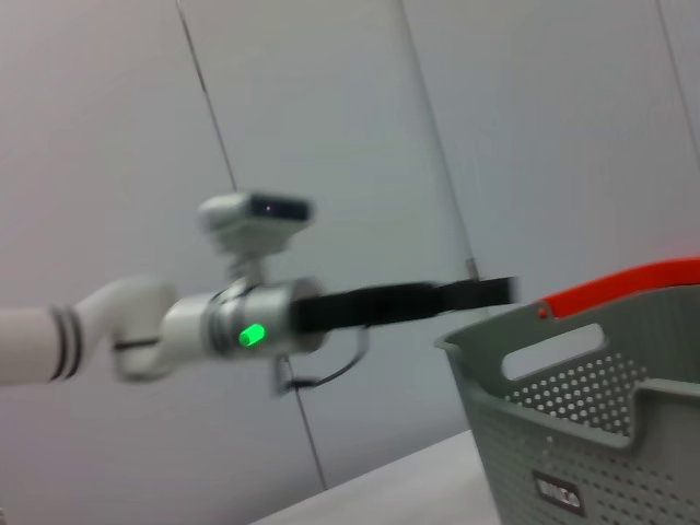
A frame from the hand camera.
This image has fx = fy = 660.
1. How far back from the lens is pixel (x=564, y=417)?
63.6 cm.
2. Out of pixel (x=191, y=502) and pixel (x=652, y=312), which is closer in?
Pixel (x=652, y=312).
3. Pixel (x=90, y=271) and pixel (x=564, y=417): distance?
61.4 cm.
4. the depth at pixel (x=147, y=252)?
89.0 cm.
5. How far back from the lens is pixel (x=487, y=158)?
86.7 cm.
6. How far apart, point to point, are pixel (x=147, y=252) and pixel (x=652, y=312)?
62.0 cm.
